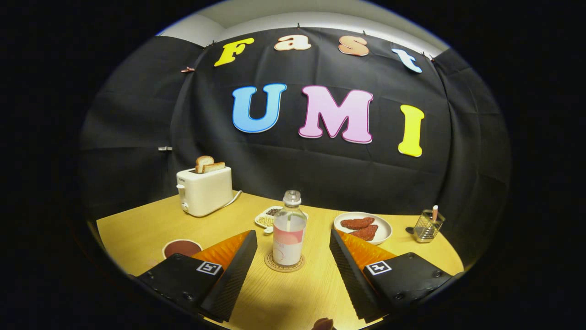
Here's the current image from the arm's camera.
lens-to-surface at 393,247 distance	305 mm
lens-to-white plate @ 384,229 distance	387 mm
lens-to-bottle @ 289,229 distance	215 mm
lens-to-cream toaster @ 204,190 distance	425 mm
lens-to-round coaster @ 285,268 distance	223 mm
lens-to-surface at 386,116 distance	570 mm
